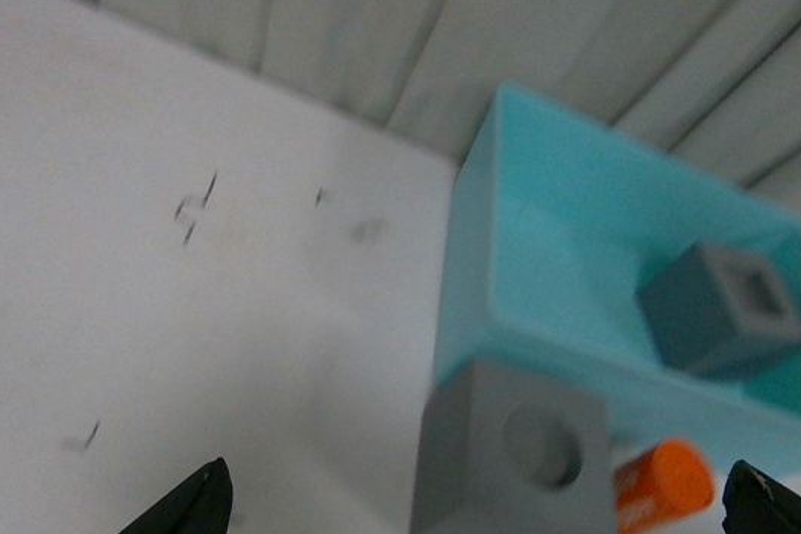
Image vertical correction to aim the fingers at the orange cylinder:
Down.
